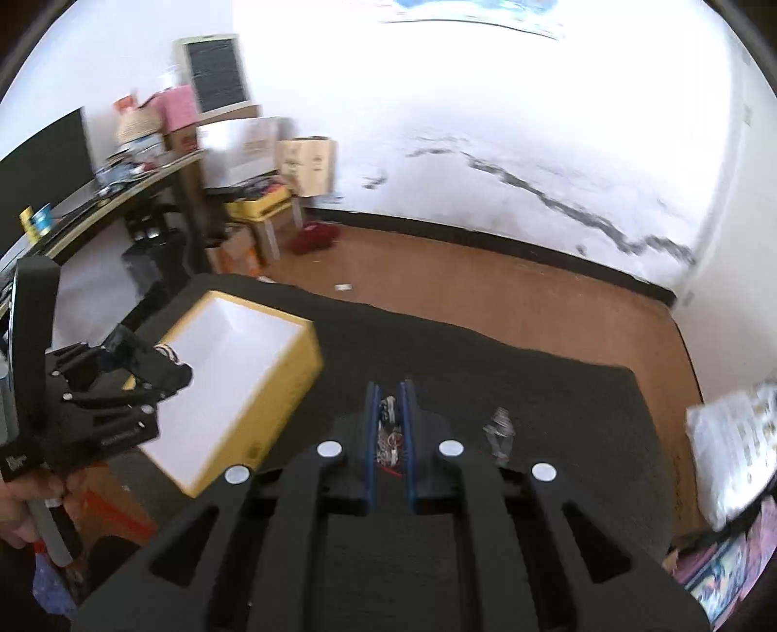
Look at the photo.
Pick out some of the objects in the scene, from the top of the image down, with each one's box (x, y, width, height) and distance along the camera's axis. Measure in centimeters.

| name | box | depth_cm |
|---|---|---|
| cardboard box | [199, 105, 63, 20] | 138.0 |
| cardboard box | [164, 124, 35, 32] | 100.3 |
| cardboard box | [277, 137, 59, 60] | 143.0 |
| cardboard box | [245, 198, 59, 65] | 147.9 |
| red cloth | [289, 221, 51, 34] | 158.0 |
| cardboard box | [206, 224, 55, 54] | 126.9 |
| cardboard box | [141, 291, 182, 205] | 50.1 |

